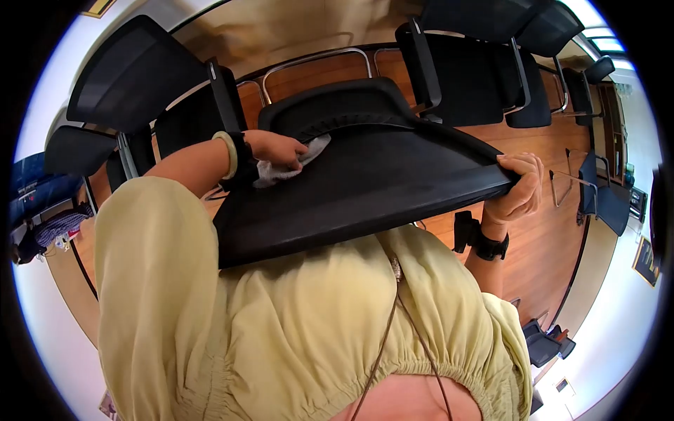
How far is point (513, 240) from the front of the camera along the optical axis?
1565 millimetres

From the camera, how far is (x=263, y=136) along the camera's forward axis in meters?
0.306

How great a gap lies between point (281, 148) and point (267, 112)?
0.342m

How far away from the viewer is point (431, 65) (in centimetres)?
51.5

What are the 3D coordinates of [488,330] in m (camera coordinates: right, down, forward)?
(0.148, 0.110, 0.151)

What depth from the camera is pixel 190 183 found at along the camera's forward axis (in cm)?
22.2

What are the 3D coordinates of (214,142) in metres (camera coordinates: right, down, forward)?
(-0.157, -0.095, 0.230)

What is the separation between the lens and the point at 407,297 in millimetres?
184

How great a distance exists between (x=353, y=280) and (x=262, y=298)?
7.2 centimetres

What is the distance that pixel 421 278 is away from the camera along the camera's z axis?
189 mm

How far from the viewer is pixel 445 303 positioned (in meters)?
0.164

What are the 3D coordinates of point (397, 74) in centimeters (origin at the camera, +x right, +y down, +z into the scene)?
(34.9, -84.1, 102.9)

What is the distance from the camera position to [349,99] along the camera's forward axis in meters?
0.557

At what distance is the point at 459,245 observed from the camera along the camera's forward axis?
1.023 ft
